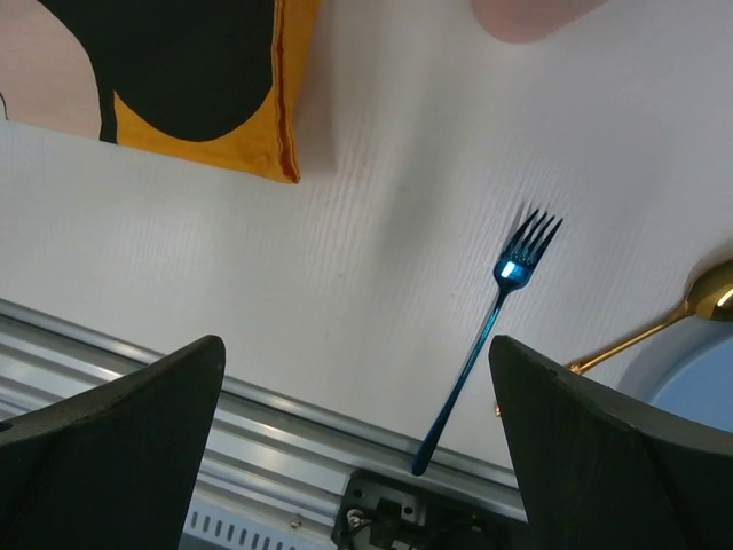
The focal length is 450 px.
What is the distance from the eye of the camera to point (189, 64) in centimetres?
28.5

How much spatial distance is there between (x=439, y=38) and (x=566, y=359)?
22.1cm

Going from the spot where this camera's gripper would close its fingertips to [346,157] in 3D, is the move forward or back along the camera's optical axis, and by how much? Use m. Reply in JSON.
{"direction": "forward", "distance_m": 0.139}

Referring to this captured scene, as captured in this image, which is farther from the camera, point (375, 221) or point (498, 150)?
point (375, 221)

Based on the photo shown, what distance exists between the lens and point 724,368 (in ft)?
0.932

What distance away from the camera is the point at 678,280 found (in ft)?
0.918

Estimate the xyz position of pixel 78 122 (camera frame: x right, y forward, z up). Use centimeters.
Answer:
(-19.7, 30.4, 10.7)

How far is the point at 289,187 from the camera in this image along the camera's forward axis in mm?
298

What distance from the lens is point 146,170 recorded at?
30.7 cm

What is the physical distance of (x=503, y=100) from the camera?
26.7cm

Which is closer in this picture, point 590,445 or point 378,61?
point 590,445

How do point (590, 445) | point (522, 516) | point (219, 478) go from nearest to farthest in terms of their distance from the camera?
point (590, 445) < point (522, 516) < point (219, 478)

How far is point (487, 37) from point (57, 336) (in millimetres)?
383

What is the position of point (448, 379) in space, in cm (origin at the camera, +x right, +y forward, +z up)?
(5.8, 31.9, -7.2)

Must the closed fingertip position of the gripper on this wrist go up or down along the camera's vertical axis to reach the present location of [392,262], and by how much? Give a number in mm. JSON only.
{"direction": "up", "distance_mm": 31}

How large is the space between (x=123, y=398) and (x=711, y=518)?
0.322 feet

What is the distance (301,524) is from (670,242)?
1.111ft

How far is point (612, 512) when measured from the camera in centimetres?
7.7

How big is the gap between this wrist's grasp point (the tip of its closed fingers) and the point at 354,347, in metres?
0.176

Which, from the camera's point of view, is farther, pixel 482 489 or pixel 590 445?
pixel 482 489

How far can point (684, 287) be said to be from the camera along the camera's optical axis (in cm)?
28.1

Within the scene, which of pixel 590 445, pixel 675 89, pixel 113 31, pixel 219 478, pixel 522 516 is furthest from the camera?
pixel 219 478

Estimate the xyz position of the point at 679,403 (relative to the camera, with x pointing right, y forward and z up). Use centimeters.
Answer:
(20.7, 29.2, -8.2)

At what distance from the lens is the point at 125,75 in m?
0.292

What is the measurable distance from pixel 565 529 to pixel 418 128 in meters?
0.235

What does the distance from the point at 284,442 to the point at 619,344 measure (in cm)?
25.3

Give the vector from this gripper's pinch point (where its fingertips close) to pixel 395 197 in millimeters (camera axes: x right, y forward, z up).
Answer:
(23, 141, 73)
